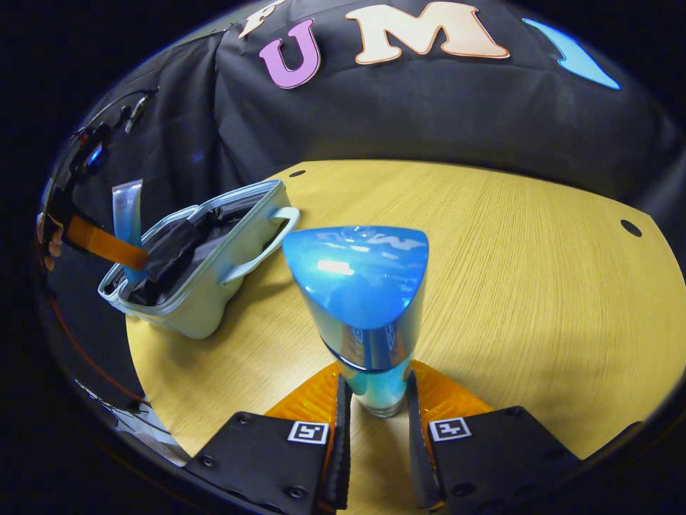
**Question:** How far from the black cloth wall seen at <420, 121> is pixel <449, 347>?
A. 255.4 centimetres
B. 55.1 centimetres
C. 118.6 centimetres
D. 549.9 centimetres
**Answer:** B

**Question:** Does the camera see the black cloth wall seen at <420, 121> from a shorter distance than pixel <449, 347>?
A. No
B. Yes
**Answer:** A

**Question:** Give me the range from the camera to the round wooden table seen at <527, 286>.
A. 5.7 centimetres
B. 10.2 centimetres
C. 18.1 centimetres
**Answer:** C

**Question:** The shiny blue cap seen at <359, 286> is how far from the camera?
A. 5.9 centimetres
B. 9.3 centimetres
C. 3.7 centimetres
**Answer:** A

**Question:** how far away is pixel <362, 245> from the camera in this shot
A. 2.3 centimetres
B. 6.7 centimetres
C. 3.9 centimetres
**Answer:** B

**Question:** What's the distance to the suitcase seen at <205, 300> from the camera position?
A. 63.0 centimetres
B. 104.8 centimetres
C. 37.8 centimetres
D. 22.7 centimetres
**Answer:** D

